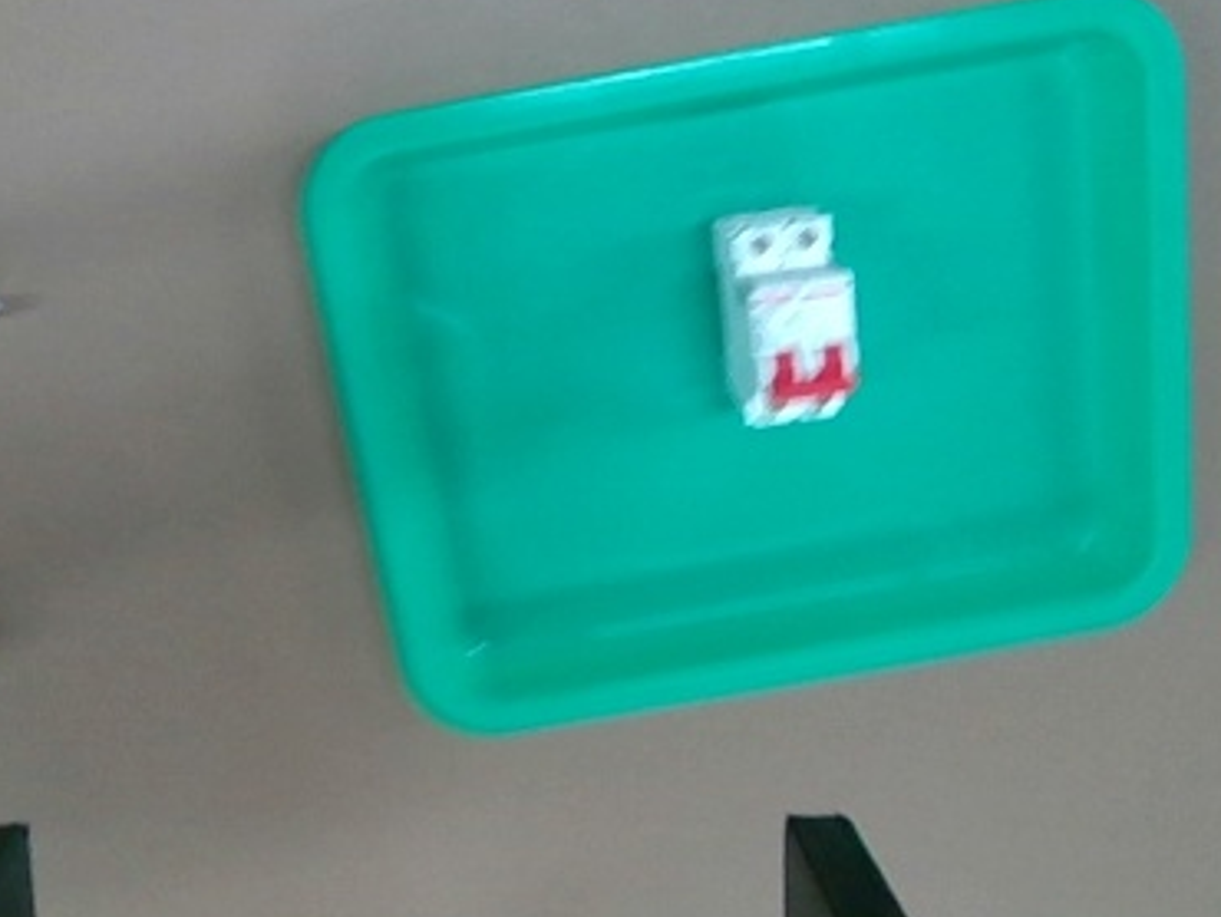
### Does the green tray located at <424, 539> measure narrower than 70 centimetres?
Yep

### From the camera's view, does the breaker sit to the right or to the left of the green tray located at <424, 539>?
Right

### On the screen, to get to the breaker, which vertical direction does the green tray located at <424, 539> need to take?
Up

